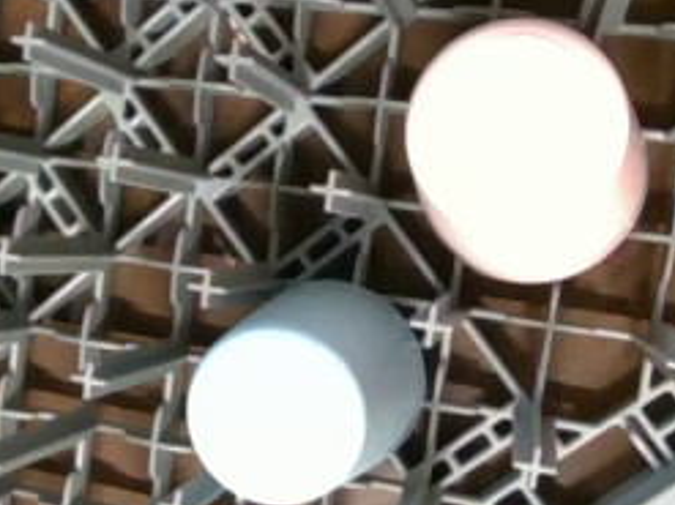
the pink cup, width
[inches] Round it.
around 2 inches
Range to the pink cup in inches? Round it.
around 9 inches
